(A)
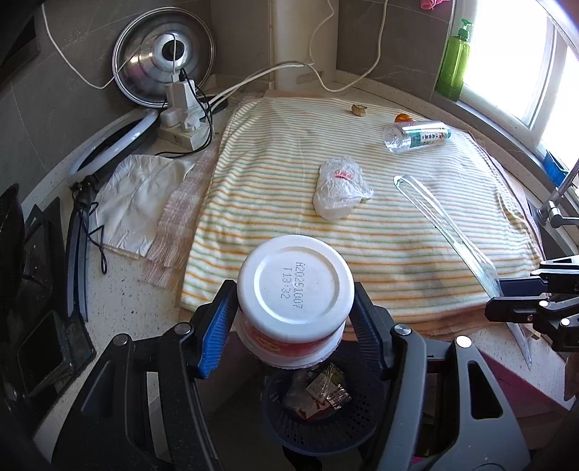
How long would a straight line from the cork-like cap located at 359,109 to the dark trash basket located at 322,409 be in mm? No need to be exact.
752 mm

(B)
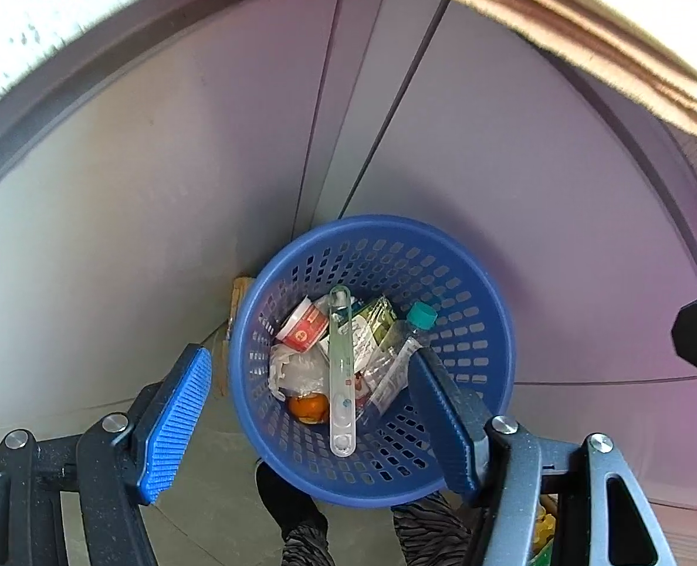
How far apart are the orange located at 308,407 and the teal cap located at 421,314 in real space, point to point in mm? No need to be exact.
189 mm

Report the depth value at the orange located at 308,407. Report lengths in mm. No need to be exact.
454 mm

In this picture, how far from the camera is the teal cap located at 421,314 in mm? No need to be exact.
419 mm

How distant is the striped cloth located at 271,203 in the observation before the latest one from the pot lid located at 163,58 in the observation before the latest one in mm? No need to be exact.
487 mm

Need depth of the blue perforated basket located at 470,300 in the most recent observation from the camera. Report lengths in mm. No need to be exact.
354 mm

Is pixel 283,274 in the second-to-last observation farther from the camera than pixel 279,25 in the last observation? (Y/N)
N

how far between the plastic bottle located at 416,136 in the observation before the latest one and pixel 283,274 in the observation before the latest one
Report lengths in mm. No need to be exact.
344 mm

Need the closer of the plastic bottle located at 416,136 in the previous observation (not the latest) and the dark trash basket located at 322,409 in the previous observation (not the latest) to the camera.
the plastic bottle

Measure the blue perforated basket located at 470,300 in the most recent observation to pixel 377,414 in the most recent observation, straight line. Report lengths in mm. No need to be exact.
220 mm

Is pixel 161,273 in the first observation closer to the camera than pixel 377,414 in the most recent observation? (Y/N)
Y

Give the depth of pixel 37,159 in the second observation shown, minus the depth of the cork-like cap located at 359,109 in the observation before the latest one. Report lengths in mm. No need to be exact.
-310 mm

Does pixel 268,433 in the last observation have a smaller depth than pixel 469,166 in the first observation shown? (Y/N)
Y

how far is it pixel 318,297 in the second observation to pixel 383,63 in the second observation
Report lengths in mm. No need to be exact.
308 mm

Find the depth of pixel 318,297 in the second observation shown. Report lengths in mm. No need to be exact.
485 mm

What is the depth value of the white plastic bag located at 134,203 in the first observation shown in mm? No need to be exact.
271 mm

